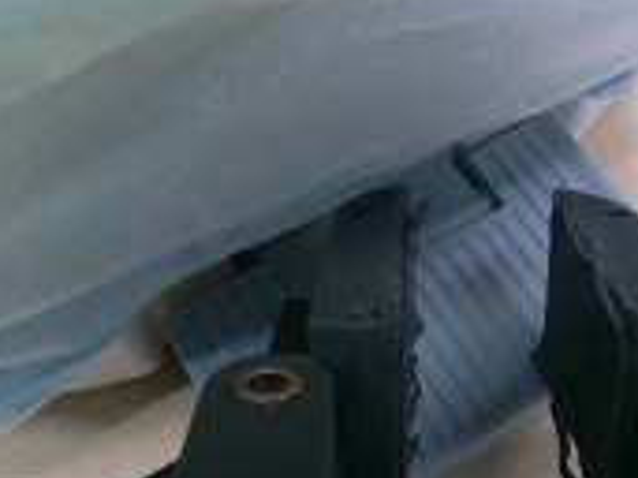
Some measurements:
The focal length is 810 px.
[request] depth of the point at (5, 449)
A rough figure will do.
[reply] approximately 11 cm
[request] What's the range from the camera to the point at (225, 438)? A rough figure will do.
[reply] approximately 6 cm
[request] dist the point at (367, 218) to the point at (475, 80)? A rough figure will do.
[reply] approximately 2 cm
[request] What distance separates the point at (367, 218) from the camera? A rough figure will do.
[reply] approximately 9 cm
